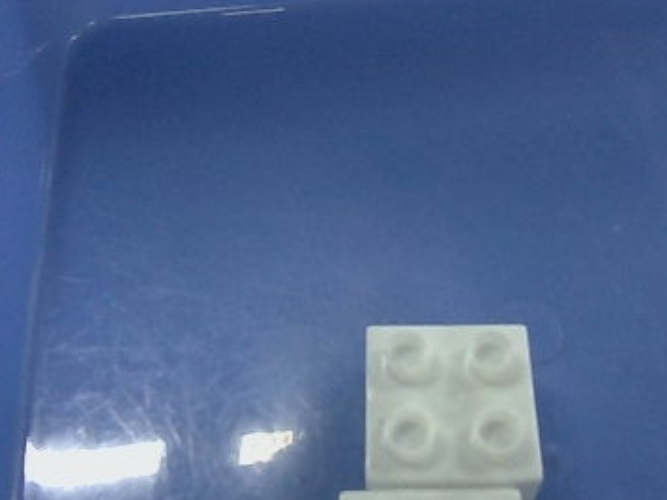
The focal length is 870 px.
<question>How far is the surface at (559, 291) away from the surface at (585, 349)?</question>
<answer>1.6 centimeters.</answer>
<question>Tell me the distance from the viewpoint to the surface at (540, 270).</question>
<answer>20.0 centimeters.</answer>
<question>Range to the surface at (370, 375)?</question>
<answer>16.6 centimeters.</answer>
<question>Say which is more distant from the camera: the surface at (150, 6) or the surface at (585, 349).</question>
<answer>The surface at (150, 6).</answer>
